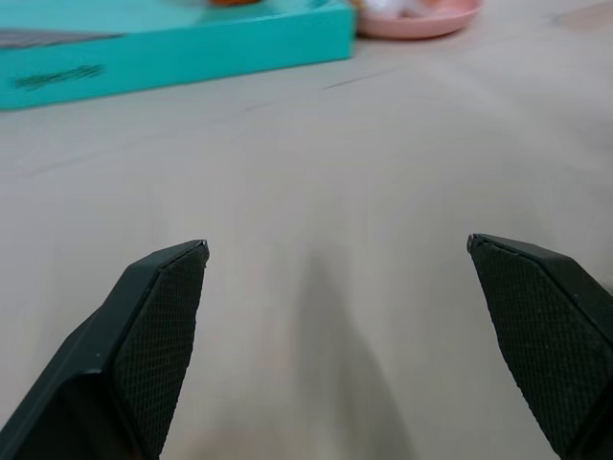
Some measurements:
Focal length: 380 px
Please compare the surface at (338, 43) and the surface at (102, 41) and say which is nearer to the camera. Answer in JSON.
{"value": "surface at (102, 41)"}

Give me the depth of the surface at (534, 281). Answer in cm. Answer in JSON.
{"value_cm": 7.4}

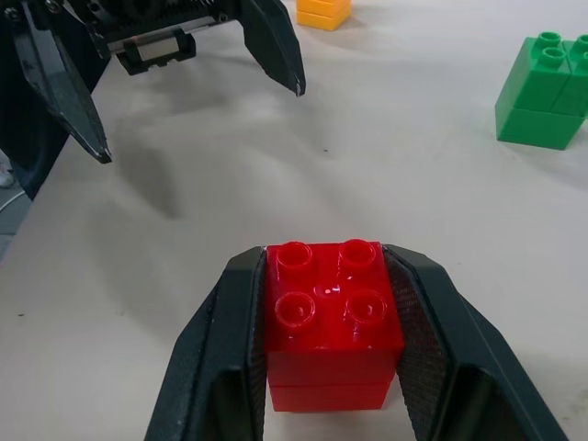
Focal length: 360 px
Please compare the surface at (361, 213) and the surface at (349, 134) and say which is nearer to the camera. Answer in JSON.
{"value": "surface at (361, 213)"}

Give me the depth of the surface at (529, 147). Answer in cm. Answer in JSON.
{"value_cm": 17.6}

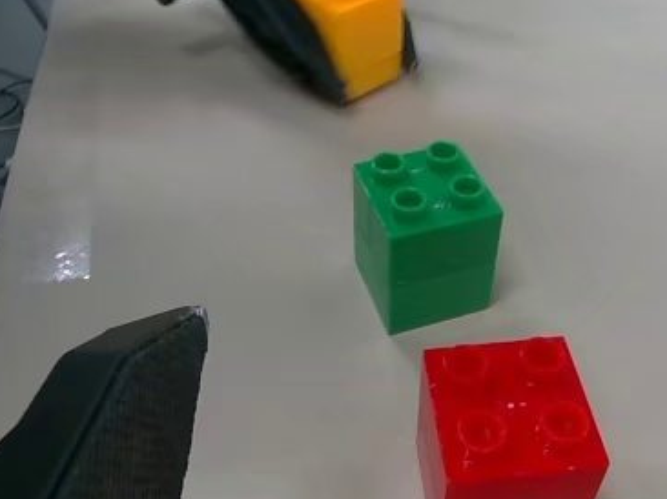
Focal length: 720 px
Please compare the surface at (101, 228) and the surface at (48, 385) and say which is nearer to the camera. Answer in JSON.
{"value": "surface at (48, 385)"}

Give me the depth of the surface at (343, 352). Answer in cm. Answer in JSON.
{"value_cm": 19.0}

